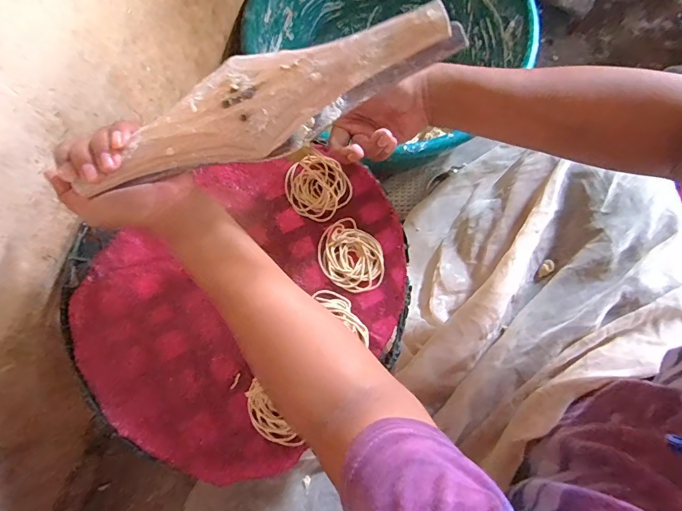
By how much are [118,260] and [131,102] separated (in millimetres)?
196

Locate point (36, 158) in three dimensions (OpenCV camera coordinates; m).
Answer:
(-0.290, -0.093, 0.406)

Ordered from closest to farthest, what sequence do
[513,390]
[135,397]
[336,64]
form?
1. [336,64]
2. [135,397]
3. [513,390]

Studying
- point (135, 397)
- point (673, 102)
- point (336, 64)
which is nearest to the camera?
point (336, 64)

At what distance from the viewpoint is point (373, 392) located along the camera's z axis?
323 millimetres

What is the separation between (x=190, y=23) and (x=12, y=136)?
296 mm

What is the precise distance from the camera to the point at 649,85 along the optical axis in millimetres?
342

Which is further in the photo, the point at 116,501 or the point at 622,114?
the point at 116,501

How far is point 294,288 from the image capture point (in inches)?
14.34

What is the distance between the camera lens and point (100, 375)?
417 millimetres

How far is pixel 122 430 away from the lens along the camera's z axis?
0.398 metres

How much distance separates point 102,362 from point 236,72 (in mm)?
311

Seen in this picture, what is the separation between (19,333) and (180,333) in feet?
0.567

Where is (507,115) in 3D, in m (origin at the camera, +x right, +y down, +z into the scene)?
(0.151, -0.127, 0.385)

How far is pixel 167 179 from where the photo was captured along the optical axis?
0.362m

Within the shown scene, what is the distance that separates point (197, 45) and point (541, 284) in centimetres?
56.2

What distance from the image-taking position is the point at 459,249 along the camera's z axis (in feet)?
1.828

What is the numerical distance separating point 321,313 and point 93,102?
33.6cm

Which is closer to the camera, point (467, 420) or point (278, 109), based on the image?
point (278, 109)

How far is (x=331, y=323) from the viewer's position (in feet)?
1.160

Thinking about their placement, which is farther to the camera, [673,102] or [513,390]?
[513,390]

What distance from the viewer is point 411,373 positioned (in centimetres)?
50.6

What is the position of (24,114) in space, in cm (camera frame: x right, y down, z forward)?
(-28.4, -12.7, 38.2)
